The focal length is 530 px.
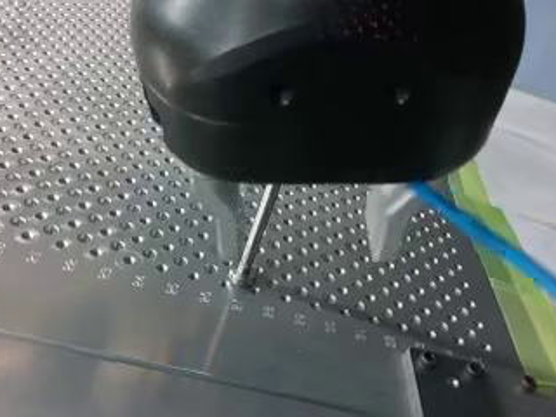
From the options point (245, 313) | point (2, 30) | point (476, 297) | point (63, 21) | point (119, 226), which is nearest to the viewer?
point (245, 313)

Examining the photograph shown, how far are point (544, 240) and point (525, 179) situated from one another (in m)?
0.132

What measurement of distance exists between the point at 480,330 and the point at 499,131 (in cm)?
42.7

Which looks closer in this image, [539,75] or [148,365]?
[148,365]

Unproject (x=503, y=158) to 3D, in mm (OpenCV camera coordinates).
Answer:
(268, -59, 638)

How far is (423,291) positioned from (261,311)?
0.432ft

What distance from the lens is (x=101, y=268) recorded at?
0.309 m

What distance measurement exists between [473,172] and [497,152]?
0.105 meters

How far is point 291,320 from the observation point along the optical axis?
321mm

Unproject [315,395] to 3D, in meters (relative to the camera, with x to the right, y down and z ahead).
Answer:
(0.020, 0.101, 0.283)

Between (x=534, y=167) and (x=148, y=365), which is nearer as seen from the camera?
(x=148, y=365)

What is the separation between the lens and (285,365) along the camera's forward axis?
29.2 centimetres

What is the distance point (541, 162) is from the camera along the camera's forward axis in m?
0.678

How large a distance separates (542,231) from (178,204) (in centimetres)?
35.2

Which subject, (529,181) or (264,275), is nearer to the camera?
(264,275)

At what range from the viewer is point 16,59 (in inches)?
18.49

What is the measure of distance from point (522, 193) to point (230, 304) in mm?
394

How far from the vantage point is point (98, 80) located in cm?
48.3

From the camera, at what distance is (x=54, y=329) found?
0.267m

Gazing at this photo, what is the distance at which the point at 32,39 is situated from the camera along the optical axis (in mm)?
511

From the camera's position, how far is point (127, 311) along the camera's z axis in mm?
289

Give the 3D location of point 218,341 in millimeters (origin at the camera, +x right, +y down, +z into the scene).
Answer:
(-33, 74, 292)

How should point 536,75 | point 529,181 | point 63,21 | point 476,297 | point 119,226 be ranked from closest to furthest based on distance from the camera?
point 119,226 → point 476,297 → point 63,21 → point 529,181 → point 536,75
